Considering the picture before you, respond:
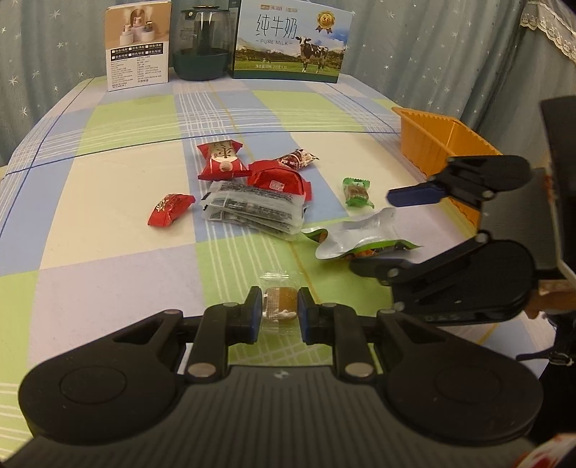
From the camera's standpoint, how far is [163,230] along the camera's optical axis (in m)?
0.209

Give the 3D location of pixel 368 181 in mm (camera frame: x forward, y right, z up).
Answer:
(280, 95, 50)

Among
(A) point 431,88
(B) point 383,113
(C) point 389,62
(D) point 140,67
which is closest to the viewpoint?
(D) point 140,67

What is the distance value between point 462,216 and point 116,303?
0.387 metres

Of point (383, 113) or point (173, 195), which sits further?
point (383, 113)

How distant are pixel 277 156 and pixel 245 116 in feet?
0.372

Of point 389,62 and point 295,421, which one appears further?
point 389,62

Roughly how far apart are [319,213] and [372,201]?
7.3cm

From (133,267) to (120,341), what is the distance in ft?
0.410

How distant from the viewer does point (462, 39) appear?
74.6 cm

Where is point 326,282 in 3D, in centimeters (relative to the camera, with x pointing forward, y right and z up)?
(20.1, 3.5, -4.2)

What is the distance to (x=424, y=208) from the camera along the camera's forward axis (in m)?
0.291

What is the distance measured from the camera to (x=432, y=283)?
14.1cm

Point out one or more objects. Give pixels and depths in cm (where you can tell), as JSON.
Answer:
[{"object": "checked pastel tablecloth", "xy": [108, 201], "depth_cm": 21.9}, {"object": "white product box", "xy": [139, 47], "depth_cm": 38.0}, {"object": "green-wrapped candy", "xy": [355, 193], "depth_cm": 26.5}, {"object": "red pillow pack", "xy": [279, 180], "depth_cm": 25.2}, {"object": "small dark red candy", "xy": [297, 158], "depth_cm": 29.2}, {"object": "dark green glass jar", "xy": [203, 47]}]

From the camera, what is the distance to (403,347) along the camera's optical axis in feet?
0.216

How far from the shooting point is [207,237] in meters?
0.211

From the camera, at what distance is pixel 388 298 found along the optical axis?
195mm

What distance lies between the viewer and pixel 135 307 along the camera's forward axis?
15.8 centimetres
